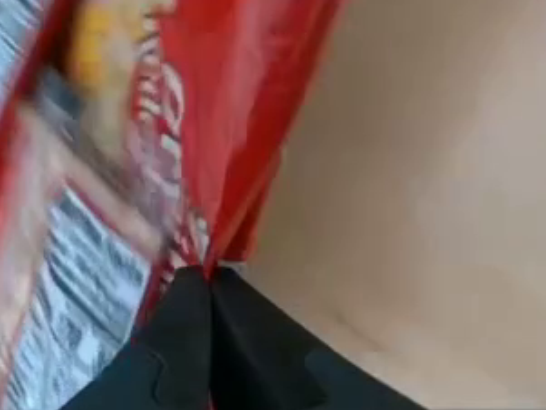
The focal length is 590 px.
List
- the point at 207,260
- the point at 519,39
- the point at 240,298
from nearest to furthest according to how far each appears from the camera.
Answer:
1. the point at 240,298
2. the point at 207,260
3. the point at 519,39

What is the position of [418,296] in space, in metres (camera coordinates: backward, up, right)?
(-0.159, -0.023, 0.035)

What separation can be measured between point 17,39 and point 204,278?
119 millimetres

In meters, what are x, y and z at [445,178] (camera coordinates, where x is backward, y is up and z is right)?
(-0.156, 0.007, 0.041)

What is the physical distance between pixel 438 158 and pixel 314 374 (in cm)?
9.9

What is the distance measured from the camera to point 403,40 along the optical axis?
6.22 inches

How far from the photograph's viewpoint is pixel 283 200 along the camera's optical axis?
0.564 ft

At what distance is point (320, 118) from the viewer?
167mm

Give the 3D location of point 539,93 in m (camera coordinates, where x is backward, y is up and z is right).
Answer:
(-0.147, 0.026, 0.059)

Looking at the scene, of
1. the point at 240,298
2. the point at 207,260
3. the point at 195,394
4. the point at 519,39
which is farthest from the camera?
the point at 519,39

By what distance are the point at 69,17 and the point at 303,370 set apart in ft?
0.450

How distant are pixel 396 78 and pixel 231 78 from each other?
0.187 feet

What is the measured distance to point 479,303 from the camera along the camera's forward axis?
153 millimetres

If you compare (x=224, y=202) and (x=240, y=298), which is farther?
(x=224, y=202)

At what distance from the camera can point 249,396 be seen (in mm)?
75

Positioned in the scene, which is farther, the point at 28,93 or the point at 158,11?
the point at 28,93

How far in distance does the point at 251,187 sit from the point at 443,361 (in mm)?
74

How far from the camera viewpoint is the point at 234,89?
0.118m

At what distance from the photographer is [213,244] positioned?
4.54 inches

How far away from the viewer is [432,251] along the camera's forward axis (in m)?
0.157

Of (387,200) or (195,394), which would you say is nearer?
(195,394)

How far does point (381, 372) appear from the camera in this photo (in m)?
0.164

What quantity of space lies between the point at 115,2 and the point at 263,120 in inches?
2.50
